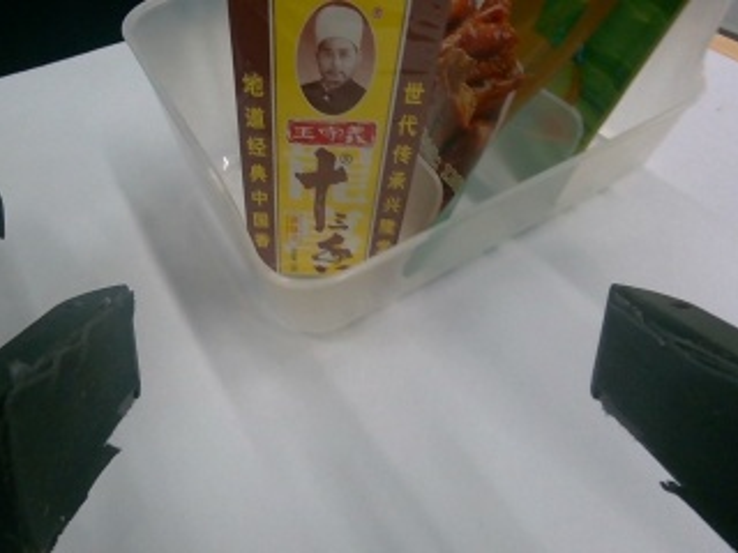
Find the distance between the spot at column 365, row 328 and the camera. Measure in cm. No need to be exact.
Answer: 22 cm
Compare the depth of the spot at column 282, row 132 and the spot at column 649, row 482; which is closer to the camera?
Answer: The spot at column 282, row 132
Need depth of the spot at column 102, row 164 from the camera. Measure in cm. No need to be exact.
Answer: 28 cm
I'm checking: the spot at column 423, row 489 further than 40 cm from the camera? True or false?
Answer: False
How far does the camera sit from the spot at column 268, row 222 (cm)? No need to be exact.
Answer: 18 cm
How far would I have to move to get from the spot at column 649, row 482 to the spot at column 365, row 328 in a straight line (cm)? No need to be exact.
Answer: 12 cm
